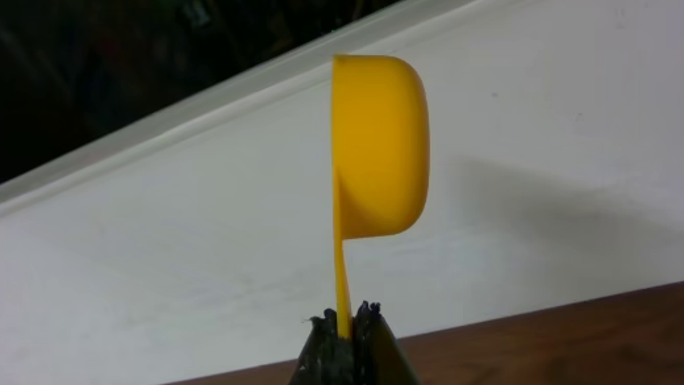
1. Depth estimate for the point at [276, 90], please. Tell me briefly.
The depth of the point at [276, 90] is 397 millimetres.
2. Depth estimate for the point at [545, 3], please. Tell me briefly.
The depth of the point at [545, 3] is 343 millimetres.
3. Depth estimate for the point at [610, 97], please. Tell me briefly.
The depth of the point at [610, 97] is 375 millimetres.
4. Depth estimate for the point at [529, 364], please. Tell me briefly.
The depth of the point at [529, 364] is 465 millimetres.
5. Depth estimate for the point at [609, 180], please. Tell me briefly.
The depth of the point at [609, 180] is 416 millimetres.
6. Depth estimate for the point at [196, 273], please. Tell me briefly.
The depth of the point at [196, 273] is 530 millimetres.
